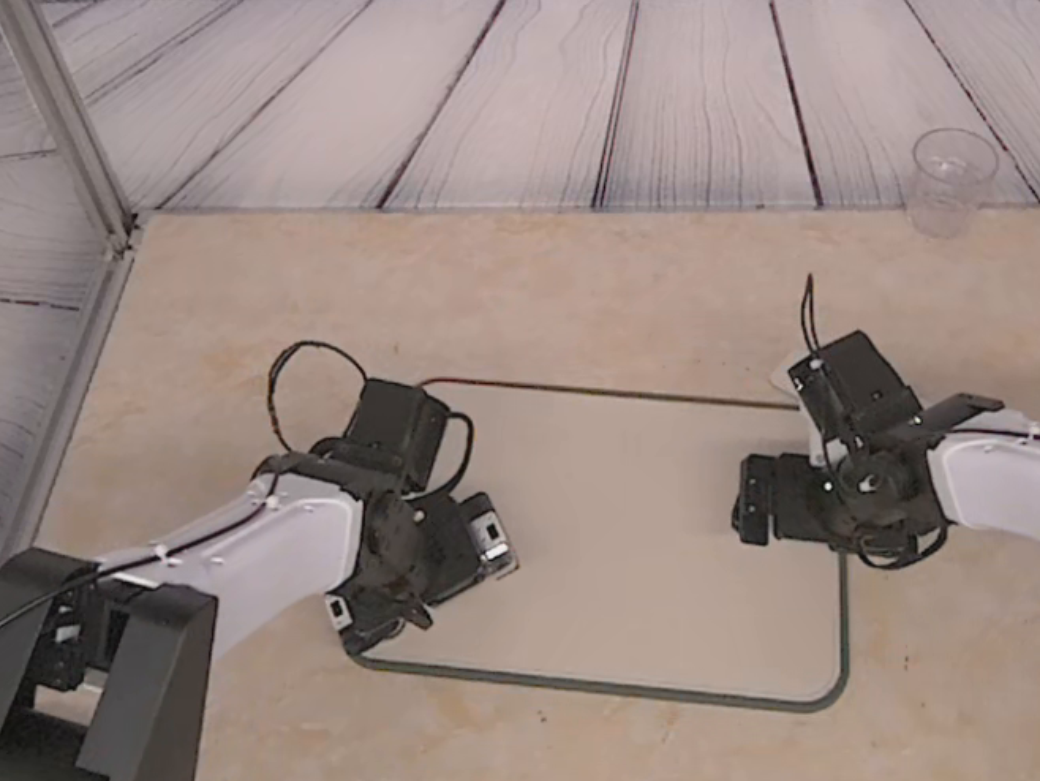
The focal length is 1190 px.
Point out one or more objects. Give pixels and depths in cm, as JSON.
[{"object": "clear plastic measuring cup", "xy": [953, 165], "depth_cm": 122.1}]
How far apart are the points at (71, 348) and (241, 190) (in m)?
0.231
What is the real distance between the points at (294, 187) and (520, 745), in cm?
63.4
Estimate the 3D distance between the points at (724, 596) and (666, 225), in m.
0.423
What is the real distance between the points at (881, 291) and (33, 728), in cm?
87.3
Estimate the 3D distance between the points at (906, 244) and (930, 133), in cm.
11.4
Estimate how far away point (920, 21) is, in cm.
110.5
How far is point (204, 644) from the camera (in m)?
0.493
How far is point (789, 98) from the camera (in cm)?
117.0
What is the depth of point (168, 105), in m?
1.172
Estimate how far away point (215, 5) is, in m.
1.088
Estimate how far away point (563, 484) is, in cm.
103.6
